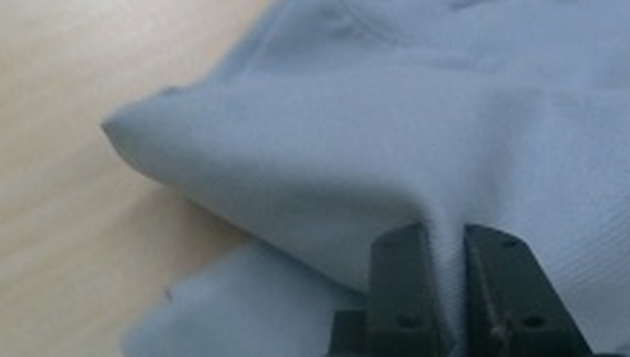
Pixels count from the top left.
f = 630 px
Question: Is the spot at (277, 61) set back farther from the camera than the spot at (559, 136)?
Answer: yes

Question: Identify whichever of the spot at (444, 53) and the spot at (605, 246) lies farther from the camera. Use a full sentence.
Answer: When the spot at (444, 53) and the spot at (605, 246) are compared by camera distance, the farther is the spot at (444, 53).

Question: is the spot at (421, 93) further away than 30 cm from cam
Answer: no

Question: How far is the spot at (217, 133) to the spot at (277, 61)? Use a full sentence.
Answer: The spot at (277, 61) lies at a distance from the spot at (217, 133) of about 6.1 cm.

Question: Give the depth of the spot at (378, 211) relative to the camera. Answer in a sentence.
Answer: The camera's distance to the spot at (378, 211) comes out to 12.0 cm.

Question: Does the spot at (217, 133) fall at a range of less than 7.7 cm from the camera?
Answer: no

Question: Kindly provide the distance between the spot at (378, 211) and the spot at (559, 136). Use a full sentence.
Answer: A straight line from the spot at (378, 211) to the spot at (559, 136) would be 4.3 cm long.

